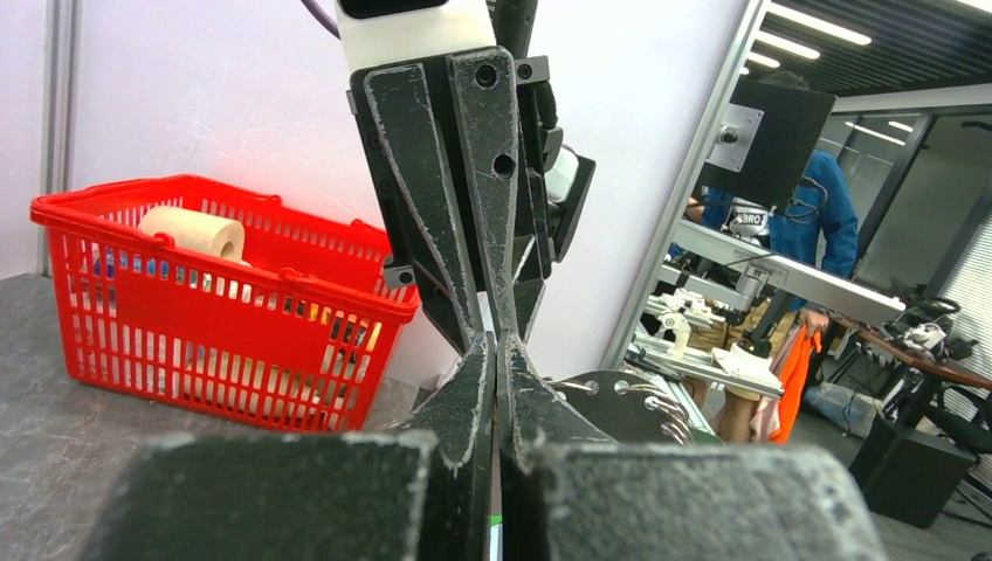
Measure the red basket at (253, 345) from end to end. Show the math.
Real size: about 40.7 cm
Endpoints: (52, 258), (394, 341)
Size in the image = sqrt((394 - 52)^2 + (341 - 258)^2) = 352 px
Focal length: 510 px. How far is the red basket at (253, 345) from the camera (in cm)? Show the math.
Depth = focal length * real size / size in the image = 510 * 40.7 / 352 = 59.0 cm
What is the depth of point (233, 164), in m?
0.862
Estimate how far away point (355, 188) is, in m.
0.869
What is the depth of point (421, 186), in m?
0.180
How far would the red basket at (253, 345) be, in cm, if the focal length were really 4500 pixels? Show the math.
Depth = focal length * real size / size in the image = 4500 * 40.7 / 352 = 520.3 cm
